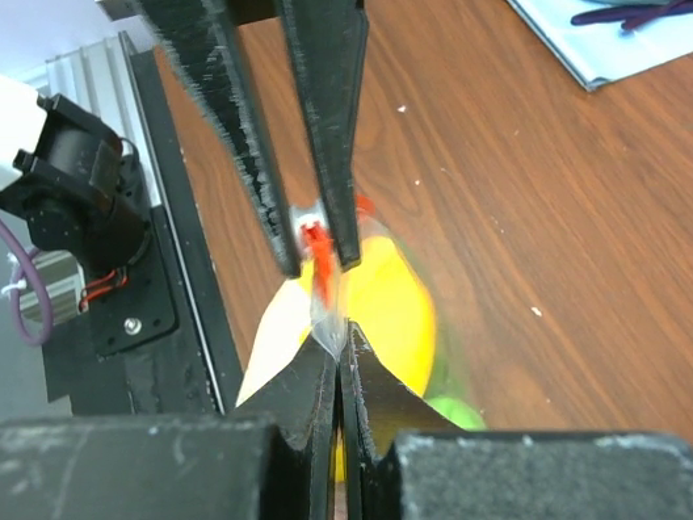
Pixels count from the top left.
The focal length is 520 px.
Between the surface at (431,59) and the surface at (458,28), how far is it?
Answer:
2.1 in.
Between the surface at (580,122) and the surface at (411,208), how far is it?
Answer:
6.9 in.
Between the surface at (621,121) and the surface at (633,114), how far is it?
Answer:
0.5 in.
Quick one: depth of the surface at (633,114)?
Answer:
18.2 in.
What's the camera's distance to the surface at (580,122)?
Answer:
18.3 in.
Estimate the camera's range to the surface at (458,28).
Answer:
21.2 in.
